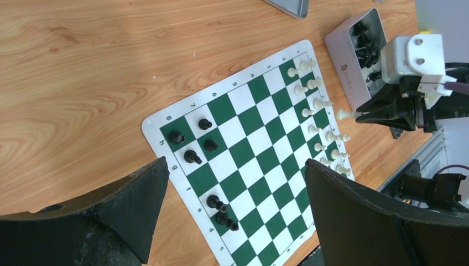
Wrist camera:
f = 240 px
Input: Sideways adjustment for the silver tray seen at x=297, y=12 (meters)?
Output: right: 0.103 meters
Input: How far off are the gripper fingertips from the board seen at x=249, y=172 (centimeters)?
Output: ~23.5 centimeters
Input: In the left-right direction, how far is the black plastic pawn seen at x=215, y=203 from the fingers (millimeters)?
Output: left: 31 millimeters
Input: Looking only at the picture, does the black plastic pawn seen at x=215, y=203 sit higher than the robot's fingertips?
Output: no
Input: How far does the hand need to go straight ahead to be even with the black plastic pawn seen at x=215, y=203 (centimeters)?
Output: ~5.6 centimeters
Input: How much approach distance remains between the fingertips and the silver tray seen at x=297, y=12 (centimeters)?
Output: ~35.0 centimeters
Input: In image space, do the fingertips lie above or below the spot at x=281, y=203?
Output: above
